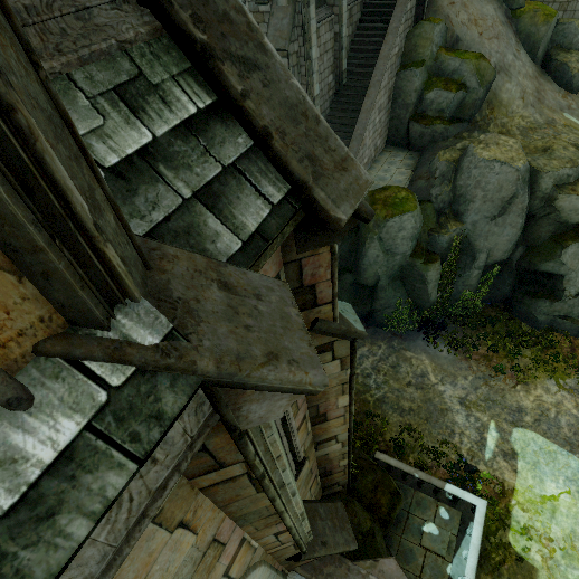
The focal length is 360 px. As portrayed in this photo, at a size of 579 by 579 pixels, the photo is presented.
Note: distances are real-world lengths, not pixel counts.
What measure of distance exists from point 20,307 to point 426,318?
1902 cm

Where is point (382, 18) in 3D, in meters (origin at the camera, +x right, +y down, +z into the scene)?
(4.53, -13.04, 17.59)

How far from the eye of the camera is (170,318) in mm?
1746

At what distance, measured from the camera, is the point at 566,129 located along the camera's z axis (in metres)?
17.6

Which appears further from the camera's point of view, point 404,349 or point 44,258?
point 404,349

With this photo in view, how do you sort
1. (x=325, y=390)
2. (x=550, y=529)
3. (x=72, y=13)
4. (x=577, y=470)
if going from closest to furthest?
(x=72, y=13)
(x=325, y=390)
(x=550, y=529)
(x=577, y=470)

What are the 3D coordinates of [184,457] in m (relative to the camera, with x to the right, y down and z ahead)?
(-0.56, 0.90, 1.91)

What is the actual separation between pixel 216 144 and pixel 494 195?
15.0m

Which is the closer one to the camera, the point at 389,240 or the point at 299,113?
the point at 299,113

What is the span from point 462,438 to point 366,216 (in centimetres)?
1433

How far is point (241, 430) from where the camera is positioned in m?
2.31

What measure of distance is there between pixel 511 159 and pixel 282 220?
14.5 metres

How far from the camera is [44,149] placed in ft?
3.61

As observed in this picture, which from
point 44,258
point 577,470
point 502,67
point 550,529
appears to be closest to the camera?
point 44,258

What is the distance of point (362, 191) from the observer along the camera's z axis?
3.62m

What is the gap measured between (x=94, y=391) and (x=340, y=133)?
18236 mm

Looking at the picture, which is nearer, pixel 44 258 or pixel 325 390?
pixel 44 258

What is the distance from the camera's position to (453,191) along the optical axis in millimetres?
15748

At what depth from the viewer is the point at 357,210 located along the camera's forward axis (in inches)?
146

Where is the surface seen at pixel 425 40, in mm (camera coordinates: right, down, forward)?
(6544, -11898, 17390)

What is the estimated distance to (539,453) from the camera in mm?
13825

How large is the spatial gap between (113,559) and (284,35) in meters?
15.7

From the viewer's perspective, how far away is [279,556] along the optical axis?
5859mm
